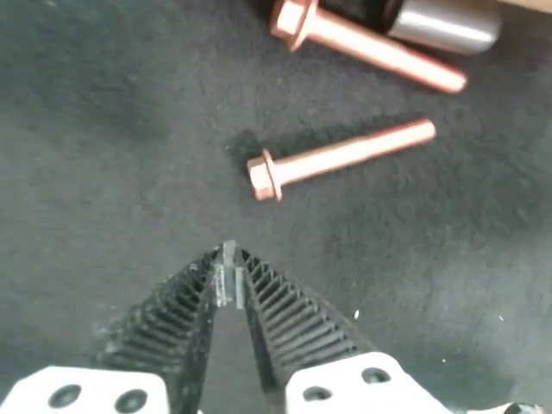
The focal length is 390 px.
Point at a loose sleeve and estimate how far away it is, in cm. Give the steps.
Location: (442, 23)
Edges: (384, 27), (499, 27)
Span in pixels = 499 - 384 = 115 px
Actual span ≈ 3.9 cm
Distance from the camera = focal length * actual span / span in pixels = 390 * 3.9 / 115 = 13.2 cm
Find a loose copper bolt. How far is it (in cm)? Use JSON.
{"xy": [335, 160], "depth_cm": 15.7}
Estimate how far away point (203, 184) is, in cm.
16.5
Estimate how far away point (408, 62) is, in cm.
14.3
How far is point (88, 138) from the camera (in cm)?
15.6
